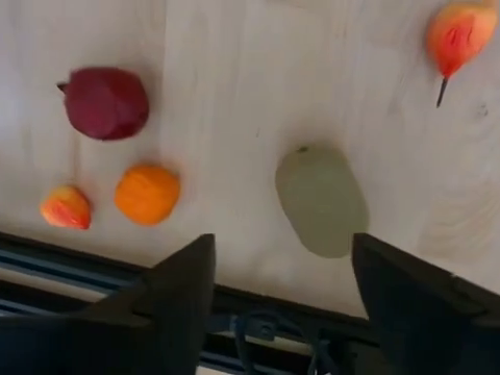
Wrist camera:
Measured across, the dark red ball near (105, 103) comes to 4.7 cm.
